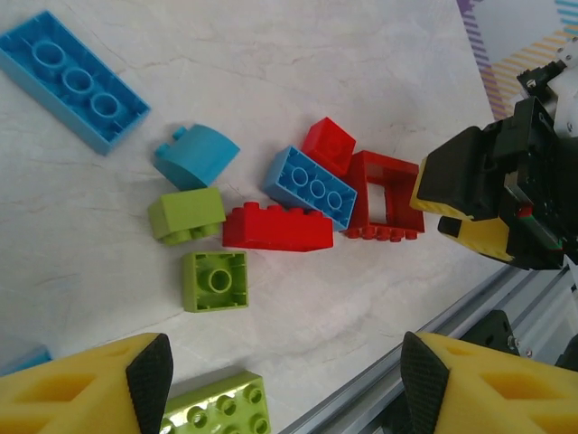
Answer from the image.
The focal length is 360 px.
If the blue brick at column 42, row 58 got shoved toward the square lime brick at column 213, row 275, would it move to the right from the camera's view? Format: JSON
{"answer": "yes"}
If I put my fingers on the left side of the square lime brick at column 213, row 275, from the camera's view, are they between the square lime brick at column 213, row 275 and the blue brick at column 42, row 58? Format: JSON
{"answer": "yes"}
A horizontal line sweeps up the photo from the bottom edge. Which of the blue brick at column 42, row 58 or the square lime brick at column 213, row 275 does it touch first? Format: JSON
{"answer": "the square lime brick"}
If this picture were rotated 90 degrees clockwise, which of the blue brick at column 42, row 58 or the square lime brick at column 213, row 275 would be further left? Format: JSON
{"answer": "the square lime brick"}
